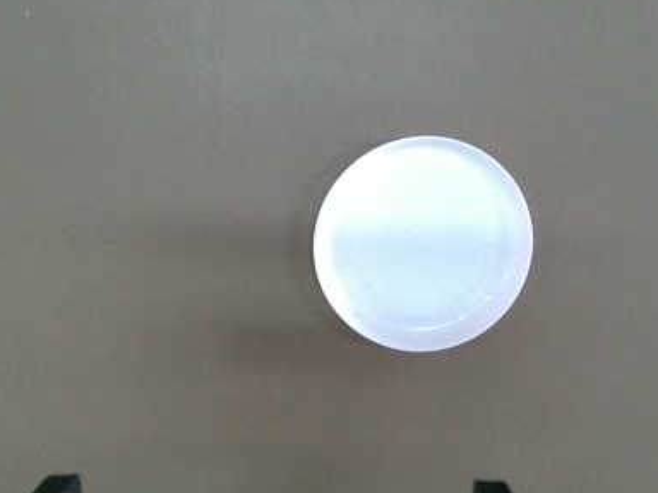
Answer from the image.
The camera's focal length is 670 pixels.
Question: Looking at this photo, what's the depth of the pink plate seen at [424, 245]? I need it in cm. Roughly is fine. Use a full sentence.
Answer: The distance between the lens and the pink plate seen at [424, 245] is 57cm.

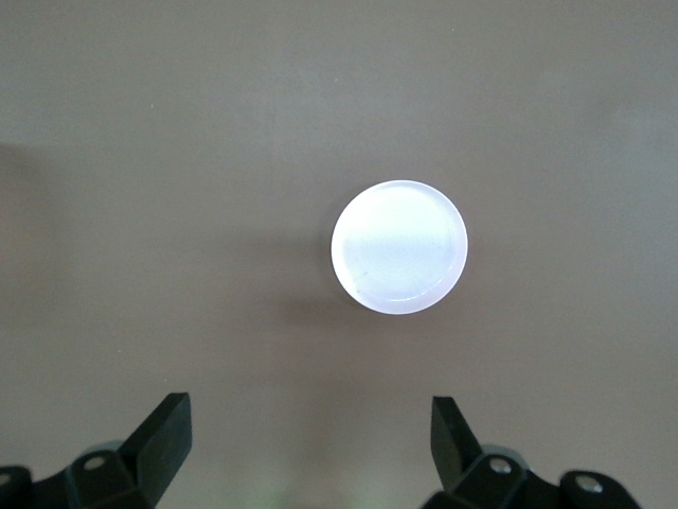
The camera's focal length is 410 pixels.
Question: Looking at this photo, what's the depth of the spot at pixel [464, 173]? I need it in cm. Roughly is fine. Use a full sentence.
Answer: The distance between the lens and the spot at pixel [464, 173] is 55cm.

